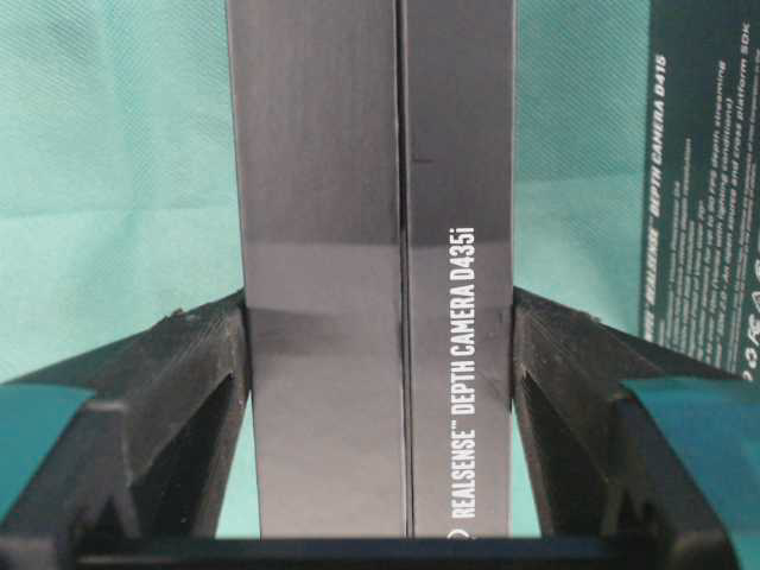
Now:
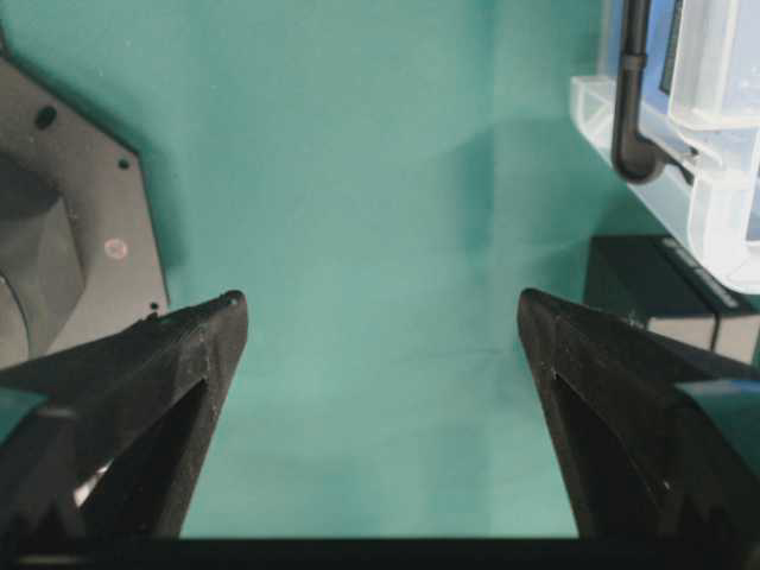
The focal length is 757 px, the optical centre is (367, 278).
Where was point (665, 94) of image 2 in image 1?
out of view
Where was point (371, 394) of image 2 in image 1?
out of view
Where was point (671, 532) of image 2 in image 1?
on the gripper
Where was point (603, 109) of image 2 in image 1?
out of view
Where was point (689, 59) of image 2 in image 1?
out of view
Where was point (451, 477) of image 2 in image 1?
hidden
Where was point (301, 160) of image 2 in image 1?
out of view
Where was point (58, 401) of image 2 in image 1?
on the gripper
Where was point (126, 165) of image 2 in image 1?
out of view
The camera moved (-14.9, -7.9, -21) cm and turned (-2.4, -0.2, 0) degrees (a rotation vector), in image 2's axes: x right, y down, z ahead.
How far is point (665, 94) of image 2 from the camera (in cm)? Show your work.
Match in image 1: out of view, so can't triangulate
Depth ≈ 30.0 cm
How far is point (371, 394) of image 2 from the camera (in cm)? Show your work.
Match in image 1: out of view, so can't triangulate
Depth ≈ 46.2 cm
